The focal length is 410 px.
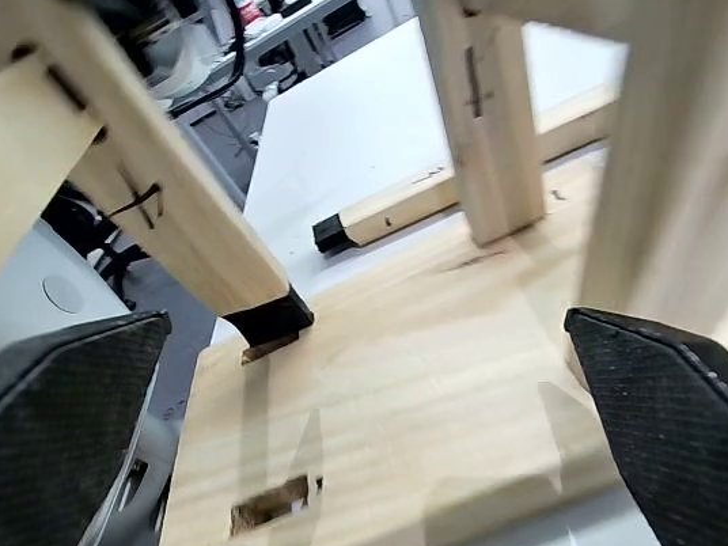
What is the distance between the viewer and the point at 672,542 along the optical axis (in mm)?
67

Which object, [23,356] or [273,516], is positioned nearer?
[23,356]

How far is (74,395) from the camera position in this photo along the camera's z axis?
0.212 ft

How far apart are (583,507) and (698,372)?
0.317 ft

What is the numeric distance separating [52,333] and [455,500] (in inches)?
4.84

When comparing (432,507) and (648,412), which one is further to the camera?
(432,507)

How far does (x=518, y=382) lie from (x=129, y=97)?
0.547 ft

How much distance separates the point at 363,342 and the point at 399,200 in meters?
0.124

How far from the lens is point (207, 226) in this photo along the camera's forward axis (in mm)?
176

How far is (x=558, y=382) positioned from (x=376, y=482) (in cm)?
7.5

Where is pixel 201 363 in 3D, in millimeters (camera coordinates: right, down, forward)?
(-99, 55, 246)

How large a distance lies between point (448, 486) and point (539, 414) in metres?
0.040

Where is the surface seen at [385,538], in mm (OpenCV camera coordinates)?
(7, 90, 135)

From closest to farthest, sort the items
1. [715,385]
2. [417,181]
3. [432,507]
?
[715,385]
[432,507]
[417,181]

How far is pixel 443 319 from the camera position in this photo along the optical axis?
0.630ft

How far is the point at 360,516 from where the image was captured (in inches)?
5.53

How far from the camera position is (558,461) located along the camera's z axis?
128 mm

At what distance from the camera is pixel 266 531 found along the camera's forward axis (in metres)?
0.152

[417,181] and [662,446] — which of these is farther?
[417,181]

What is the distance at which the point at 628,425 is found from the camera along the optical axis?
77 millimetres

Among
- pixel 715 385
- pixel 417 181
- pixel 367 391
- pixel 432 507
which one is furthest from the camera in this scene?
pixel 417 181

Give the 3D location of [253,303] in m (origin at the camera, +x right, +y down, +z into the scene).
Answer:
(-0.056, 0.016, 0.206)

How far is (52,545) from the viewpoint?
0.058m
